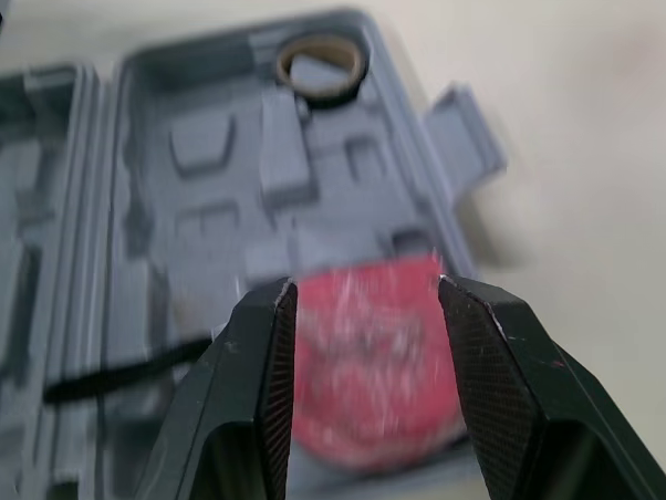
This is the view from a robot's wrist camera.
Input: Tell me the distance between the point at (123, 315) and the point at (100, 445). (in cm) Return JSON.
Output: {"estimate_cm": 4.0}
Input: Figure out whether the point at (169, 350) or the point at (480, 424) is nearer the camera. Return JSON.
Output: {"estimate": "point at (480, 424)"}
Input: Does the point at (237, 332) lie farther from the camera than the point at (241, 97)? Return JSON.
Output: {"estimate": false}
Input: Tell me the distance from the viewpoint to the point at (100, 445). (in cm) Return JSON.
Output: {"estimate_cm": 12.0}
Input: i need the depth for the point at (123, 315)
(in cm) Return JSON.
Output: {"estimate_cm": 14.2}
Input: I'd like the distance from the camera to the point at (538, 250). (in cm) Return JSON.
Output: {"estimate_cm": 16.3}
Input: What's the distance between the point at (169, 350) and the point at (237, 332) in cm? Return JSON.
Output: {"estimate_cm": 7.5}
Input: How far is the point at (480, 424) located from the point at (538, 250) in cm? Return JSON.
Output: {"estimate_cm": 10.7}
